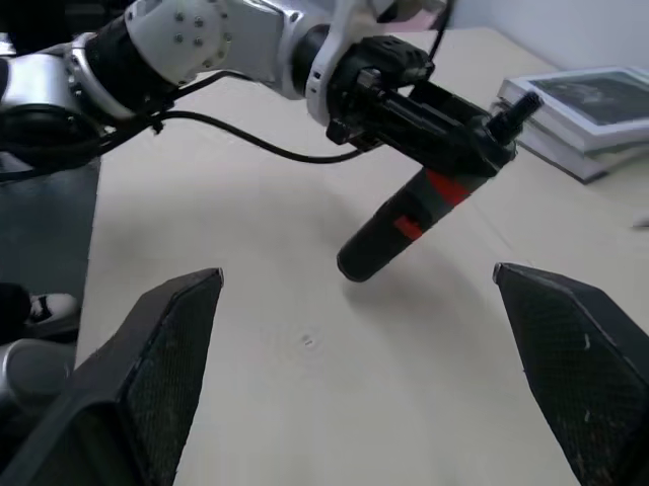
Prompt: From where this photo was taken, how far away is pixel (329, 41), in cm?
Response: 22 centimeters

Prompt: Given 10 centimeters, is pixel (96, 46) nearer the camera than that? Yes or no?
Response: no

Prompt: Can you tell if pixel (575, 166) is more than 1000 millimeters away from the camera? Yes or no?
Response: no

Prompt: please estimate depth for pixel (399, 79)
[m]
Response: 0.22 meters

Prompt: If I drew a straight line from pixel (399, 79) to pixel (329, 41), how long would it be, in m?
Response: 0.04 meters

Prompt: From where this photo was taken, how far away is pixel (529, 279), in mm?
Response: 88 millimeters

